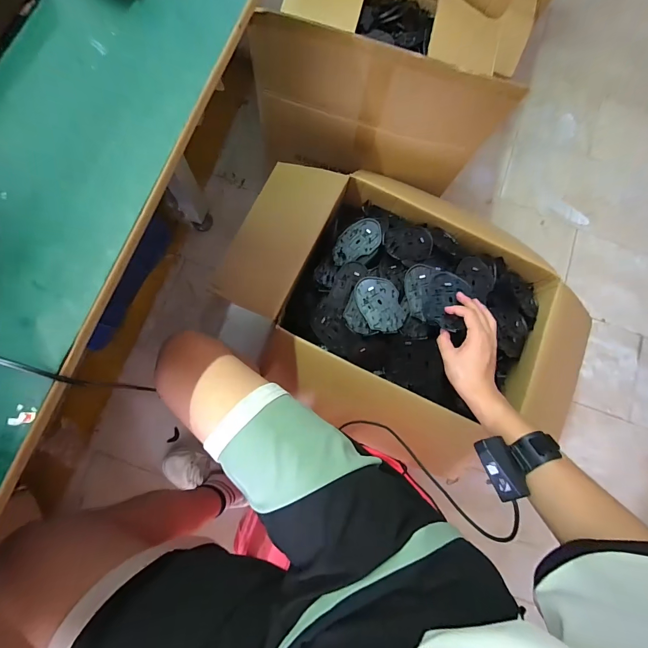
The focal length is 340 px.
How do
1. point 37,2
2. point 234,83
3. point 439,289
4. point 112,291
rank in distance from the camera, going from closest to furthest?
point 112,291 < point 37,2 < point 439,289 < point 234,83

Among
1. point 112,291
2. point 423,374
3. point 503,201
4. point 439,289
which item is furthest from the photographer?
point 503,201

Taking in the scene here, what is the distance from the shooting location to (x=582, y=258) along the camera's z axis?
3.797ft

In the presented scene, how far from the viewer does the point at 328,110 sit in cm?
73.3

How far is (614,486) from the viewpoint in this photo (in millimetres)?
1092

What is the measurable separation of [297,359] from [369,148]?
515 mm

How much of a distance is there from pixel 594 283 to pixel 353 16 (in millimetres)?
1085

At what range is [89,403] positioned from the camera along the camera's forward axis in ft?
3.185

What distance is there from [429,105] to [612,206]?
3.101ft

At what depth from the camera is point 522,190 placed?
1184 mm

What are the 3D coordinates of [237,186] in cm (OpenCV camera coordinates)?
(-27.2, -43.4, 108.2)

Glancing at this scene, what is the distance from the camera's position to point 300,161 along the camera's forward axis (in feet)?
2.831

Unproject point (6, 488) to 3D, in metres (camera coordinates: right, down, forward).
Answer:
(-0.243, 0.126, 0.262)

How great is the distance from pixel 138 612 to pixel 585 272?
1.425m

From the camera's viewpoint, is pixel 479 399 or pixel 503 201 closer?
pixel 479 399

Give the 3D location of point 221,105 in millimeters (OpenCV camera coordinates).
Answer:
(-316, -675, 1056)

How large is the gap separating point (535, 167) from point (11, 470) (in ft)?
4.874

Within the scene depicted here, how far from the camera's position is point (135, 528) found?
1.824 ft

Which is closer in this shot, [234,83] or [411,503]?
[411,503]

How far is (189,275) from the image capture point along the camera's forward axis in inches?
41.09

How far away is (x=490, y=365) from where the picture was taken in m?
0.488

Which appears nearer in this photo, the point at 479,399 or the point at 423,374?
the point at 479,399

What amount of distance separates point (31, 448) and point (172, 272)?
2.742 ft
